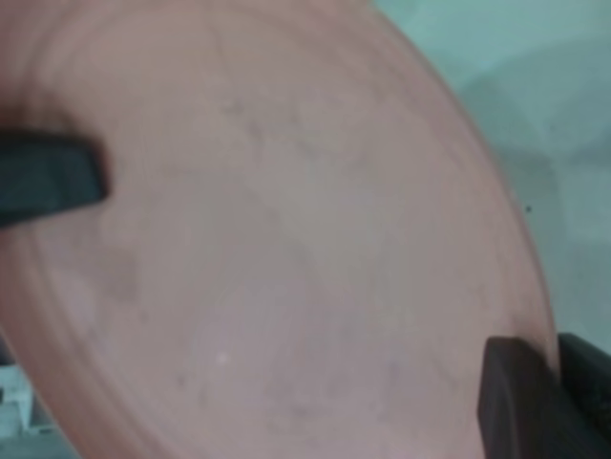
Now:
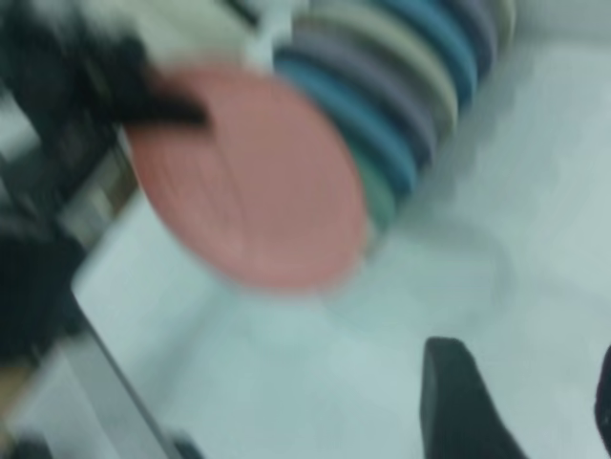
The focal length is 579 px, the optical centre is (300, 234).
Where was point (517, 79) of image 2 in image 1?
out of view
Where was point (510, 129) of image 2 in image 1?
out of view
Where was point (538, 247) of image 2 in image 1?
[425, 47]
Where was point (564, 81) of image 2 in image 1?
out of view
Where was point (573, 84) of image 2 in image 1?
out of view
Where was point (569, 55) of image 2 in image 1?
out of view
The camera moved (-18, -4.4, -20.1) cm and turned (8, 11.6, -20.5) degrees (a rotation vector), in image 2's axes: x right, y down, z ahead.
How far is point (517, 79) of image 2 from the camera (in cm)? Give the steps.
In image 1: out of view, so can't triangulate
Depth by eye: about 58.6 cm
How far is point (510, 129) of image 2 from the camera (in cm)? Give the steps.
In image 1: out of view, so can't triangulate
Depth by eye: about 56.6 cm
